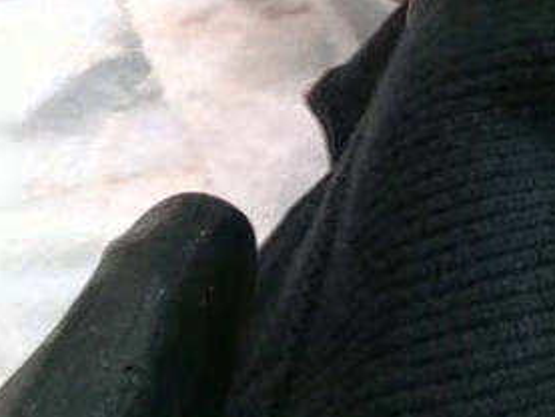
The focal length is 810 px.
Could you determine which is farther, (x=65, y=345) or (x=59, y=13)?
(x=59, y=13)

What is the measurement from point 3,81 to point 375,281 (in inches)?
36.66

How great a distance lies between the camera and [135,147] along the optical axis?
934 mm

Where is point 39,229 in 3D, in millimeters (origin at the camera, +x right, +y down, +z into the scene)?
(-235, 21, 849)

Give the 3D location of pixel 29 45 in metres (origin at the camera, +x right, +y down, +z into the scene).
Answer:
(-0.279, -0.186, 0.969)

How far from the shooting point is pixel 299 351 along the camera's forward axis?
6.7 centimetres

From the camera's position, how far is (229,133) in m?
0.984

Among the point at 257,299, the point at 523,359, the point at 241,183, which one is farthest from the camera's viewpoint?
the point at 241,183

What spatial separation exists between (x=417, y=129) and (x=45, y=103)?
0.913 metres

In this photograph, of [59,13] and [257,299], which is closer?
[257,299]

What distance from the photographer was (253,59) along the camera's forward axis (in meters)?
1.063

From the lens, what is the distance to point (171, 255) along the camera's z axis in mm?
78

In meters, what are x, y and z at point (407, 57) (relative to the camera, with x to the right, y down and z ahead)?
(0.011, -0.013, 0.069)

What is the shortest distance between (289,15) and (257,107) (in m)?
0.186

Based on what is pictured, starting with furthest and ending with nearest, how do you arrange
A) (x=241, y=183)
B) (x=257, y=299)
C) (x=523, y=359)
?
(x=241, y=183)
(x=257, y=299)
(x=523, y=359)

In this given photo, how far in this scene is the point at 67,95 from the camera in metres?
0.946

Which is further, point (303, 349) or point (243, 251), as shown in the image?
point (243, 251)

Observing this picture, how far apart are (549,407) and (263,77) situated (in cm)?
100.9

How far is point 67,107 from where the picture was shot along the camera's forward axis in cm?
93.7

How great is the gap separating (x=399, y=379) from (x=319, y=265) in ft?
0.048

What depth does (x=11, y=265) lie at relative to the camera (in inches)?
32.31

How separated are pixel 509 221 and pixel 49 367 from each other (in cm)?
3.7

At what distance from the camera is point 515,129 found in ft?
0.197
